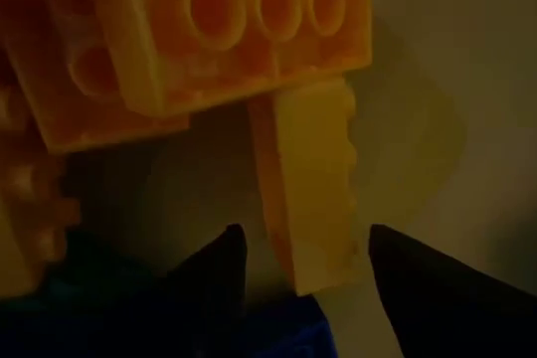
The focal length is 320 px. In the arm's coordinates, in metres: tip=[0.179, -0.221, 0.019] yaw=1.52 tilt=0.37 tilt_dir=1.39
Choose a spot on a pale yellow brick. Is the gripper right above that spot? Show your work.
Pale yellow brick: pixel (308, 184)
Spot straight below the gripper: (310, 238)
Offset right in the image ≈ -0.006 m
Offset up in the image ≈ 0.025 m
Image right, in the arm's axes = (cos(yaw), sin(yaw)) = (cos(1.52), sin(1.52)) = (0.051, 0.999)
Image up, in the arm's axes = (-sin(yaw), cos(yaw)) = (-0.999, 0.051)
Move = offset right * image right + offset up * image up = -0.006 * (0.051, 0.999) + 0.025 * (-0.999, 0.051) = (-0.025, -0.005) m
Target = tip + move = (0.179, -0.221) + (-0.025, -0.005) = (0.154, -0.226) m
Length of the move = sqrt((-0.025)^2 + (-0.005)^2) = 0.025 m
Lined up (within 0.02 m)? 0.025 >= 0.02, so no
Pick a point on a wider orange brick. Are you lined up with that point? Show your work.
Wider orange brick: pixel (234, 50)
Spot straight below the gripper: (310, 238)
Offset right in the image ≈ -0.026 m
Offset up in the image ≈ 0.060 m
Image right, in the arm's axes = (cos(yaw), sin(yaw)) = (cos(1.52), sin(1.52)) = (0.051, 0.999)
Image up, in the arm's axes = (-sin(yaw), cos(yaw)) = (-0.999, 0.051)
Move = offset right * image right + offset up * image up = -0.026 * (0.051, 0.999) + 0.060 * (-0.999, 0.051) = (-0.061, -0.023) m
Target = tip + move = (0.179, -0.221) + (-0.061, -0.023) = (0.118, -0.244) m
Length of the move = sqrt((-0.061)^2 + (-0.023)^2) = 0.065 m
Lined up (within 0.02 m)? 0.065 >= 0.02, so no
